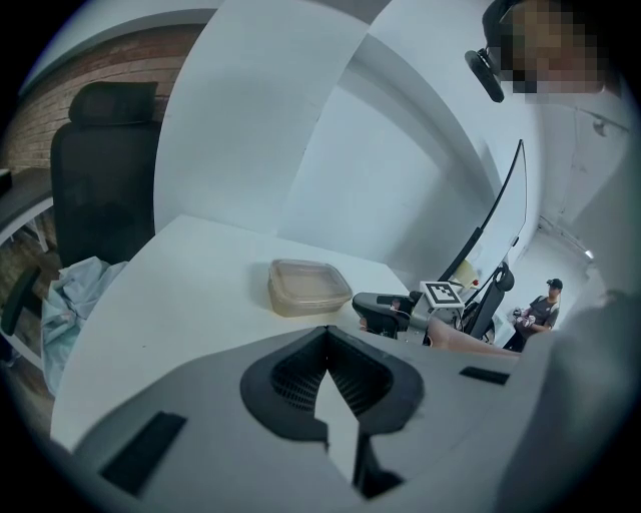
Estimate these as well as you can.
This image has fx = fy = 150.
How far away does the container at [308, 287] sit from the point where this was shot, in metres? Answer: ~0.262m.
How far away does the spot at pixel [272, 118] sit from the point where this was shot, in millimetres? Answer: ~276mm.
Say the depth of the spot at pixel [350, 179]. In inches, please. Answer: ~22.4in.
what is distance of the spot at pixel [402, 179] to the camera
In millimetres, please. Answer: ~614mm.
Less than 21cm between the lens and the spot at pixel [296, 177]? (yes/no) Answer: No.
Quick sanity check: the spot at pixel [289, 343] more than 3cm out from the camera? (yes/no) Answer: Yes.
